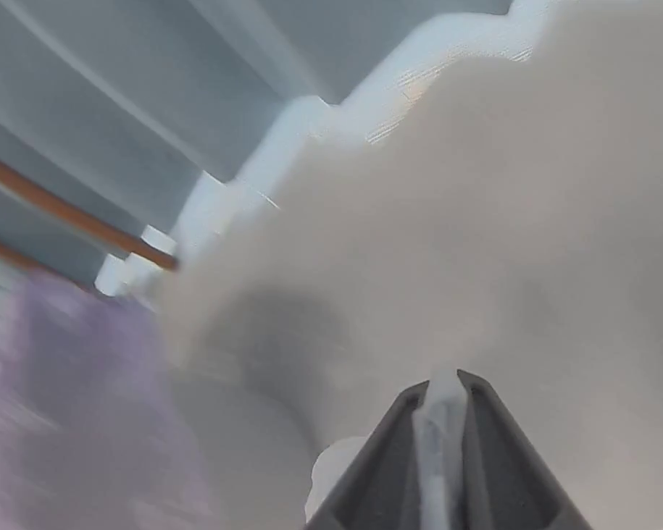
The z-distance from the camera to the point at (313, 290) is 43 cm.
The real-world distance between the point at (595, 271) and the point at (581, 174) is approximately 9 cm.
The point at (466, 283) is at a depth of 30 cm.
